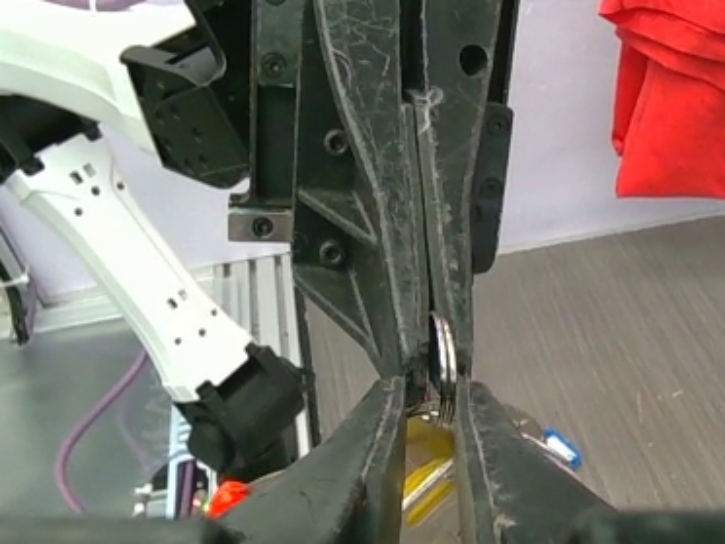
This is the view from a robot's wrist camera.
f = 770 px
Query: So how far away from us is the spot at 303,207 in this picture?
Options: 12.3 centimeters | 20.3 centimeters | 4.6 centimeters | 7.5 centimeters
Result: 20.3 centimeters
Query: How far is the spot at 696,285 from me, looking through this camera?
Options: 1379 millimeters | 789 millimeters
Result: 789 millimeters
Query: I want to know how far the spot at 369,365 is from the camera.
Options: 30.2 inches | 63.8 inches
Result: 30.2 inches
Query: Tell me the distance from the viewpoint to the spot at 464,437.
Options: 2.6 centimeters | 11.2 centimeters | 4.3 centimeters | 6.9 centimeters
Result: 11.2 centimeters
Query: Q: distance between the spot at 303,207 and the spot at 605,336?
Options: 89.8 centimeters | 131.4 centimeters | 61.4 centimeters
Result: 61.4 centimeters
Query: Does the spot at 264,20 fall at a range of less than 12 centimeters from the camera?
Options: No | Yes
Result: No
